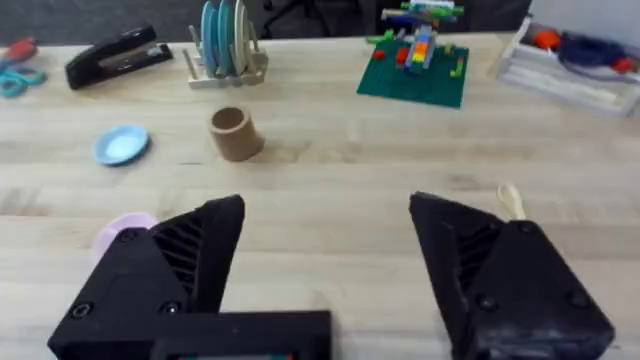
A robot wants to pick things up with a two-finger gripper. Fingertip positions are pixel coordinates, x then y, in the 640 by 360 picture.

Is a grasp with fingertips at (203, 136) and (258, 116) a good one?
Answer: Yes

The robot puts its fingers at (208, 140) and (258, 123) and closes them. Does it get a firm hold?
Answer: Yes

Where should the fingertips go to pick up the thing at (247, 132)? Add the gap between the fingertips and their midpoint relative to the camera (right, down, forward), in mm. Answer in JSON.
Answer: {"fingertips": [[206, 143], [261, 125]], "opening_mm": 79, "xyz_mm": [-125, -57, 511]}

